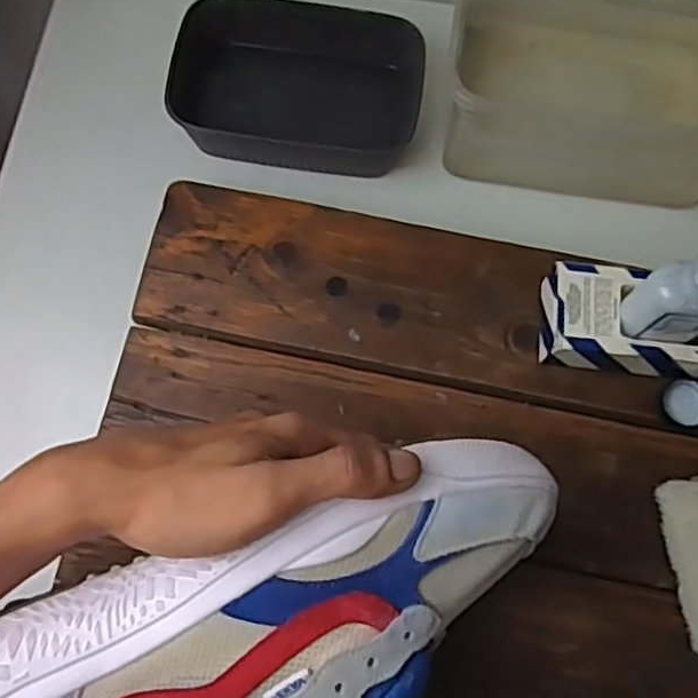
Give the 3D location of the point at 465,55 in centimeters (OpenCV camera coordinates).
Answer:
(8.9, -22.5, 56.9)

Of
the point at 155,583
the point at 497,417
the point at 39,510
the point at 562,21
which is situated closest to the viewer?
the point at 39,510

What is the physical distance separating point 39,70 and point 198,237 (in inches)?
8.49

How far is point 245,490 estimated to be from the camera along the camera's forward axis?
0.893 ft

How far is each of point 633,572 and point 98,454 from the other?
30.1cm

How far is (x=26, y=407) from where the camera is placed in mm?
533

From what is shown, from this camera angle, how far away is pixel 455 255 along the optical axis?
1.537 ft

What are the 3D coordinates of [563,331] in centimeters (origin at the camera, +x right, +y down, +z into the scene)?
(12.2, -1.0, 41.7)

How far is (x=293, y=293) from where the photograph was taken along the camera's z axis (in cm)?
45.7

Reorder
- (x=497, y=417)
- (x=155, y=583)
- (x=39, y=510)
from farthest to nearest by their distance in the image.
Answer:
(x=497, y=417)
(x=155, y=583)
(x=39, y=510)

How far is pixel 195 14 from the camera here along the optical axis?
0.517 m

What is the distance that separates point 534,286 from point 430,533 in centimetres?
20.9

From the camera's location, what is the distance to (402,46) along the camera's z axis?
1.695ft

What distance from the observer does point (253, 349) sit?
0.450 m

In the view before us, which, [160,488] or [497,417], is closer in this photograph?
[160,488]

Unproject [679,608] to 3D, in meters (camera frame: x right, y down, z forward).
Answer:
(0.184, 0.145, 0.409)

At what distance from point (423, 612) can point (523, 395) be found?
17.3cm

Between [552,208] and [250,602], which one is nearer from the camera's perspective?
[250,602]

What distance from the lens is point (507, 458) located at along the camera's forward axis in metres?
0.328

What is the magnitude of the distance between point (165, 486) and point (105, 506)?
2.4 cm

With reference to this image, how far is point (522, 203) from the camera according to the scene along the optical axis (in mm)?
558

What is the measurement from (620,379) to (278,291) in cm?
21.5

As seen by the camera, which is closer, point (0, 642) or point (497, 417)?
point (0, 642)
